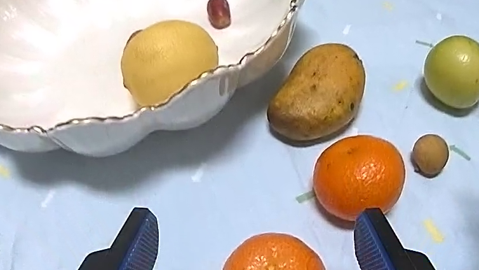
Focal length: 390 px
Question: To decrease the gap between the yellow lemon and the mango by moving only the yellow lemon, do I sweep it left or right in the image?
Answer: Right

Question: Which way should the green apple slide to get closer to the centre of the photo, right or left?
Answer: Left

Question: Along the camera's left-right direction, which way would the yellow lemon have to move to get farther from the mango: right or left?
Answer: Left

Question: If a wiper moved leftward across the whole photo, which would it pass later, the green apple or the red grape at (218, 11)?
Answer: The red grape

